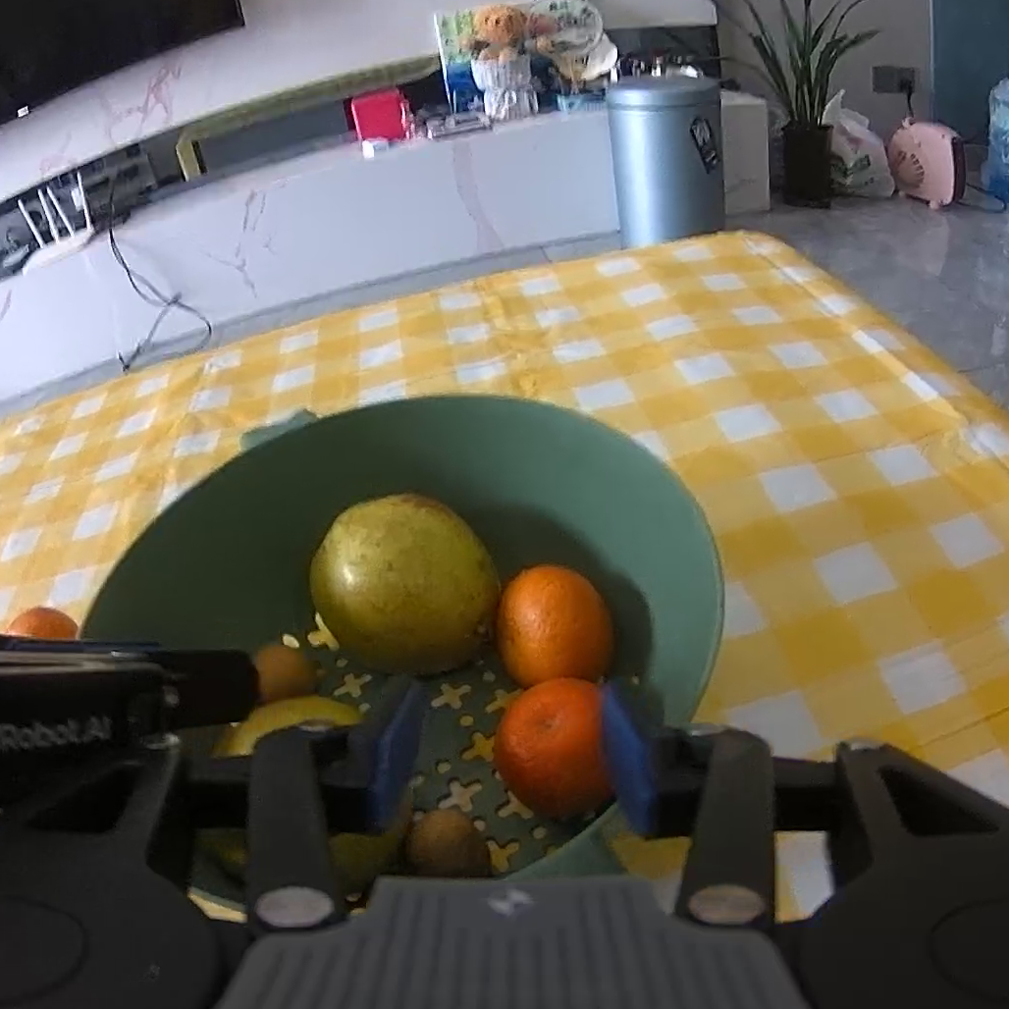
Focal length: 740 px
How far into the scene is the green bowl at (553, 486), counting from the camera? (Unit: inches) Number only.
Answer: 10.7
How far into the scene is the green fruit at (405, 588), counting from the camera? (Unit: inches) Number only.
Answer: 9.6
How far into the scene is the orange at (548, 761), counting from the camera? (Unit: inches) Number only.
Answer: 8.1
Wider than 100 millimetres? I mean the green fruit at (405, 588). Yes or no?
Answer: no
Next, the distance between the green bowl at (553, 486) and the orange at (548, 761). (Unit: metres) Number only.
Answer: 0.105
